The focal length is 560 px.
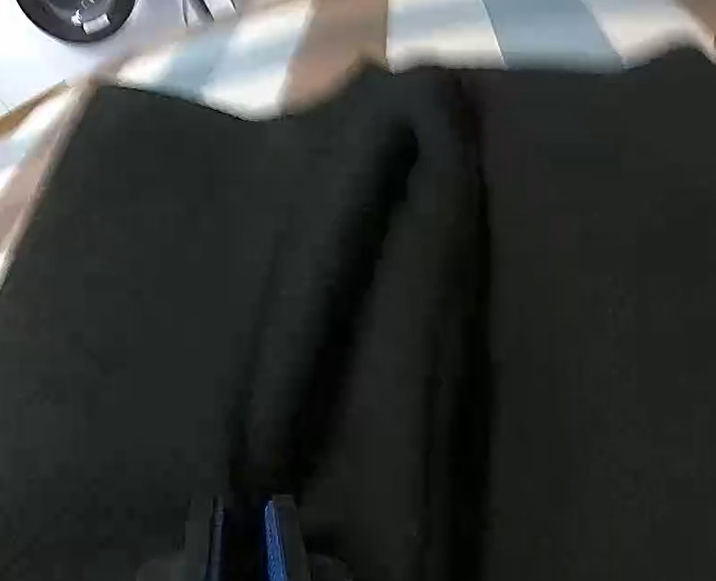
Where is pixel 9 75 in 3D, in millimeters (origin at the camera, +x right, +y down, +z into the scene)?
(-1447, -1024, 1986)

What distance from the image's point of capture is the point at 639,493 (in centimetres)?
13.7

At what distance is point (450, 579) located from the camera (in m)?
0.133

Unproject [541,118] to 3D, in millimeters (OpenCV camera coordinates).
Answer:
(88, -81, 243)

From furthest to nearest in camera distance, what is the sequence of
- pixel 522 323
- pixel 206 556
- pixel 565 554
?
pixel 522 323 > pixel 565 554 > pixel 206 556

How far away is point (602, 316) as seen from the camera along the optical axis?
0.578ft

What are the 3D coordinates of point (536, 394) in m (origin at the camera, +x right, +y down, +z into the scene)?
(0.056, 0.030, 0.166)

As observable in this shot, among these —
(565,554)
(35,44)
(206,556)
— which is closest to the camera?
(206,556)

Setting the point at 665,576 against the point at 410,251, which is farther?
the point at 410,251

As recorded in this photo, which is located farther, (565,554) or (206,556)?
(565,554)

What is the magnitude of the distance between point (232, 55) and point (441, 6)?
0.172 metres

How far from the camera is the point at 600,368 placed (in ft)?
0.542

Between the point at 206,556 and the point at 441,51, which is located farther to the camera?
the point at 441,51

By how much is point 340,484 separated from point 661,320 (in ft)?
0.389

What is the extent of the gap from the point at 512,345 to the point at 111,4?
214.3cm

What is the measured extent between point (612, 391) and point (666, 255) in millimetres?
60

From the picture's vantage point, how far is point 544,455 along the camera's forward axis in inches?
6.02

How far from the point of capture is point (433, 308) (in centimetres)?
17.6

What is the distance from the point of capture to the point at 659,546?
0.125m

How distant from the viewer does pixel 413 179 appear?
219 mm

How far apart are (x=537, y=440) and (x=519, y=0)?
0.328 metres

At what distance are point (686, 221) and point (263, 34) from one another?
369mm

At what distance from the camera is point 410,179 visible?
0.219 metres
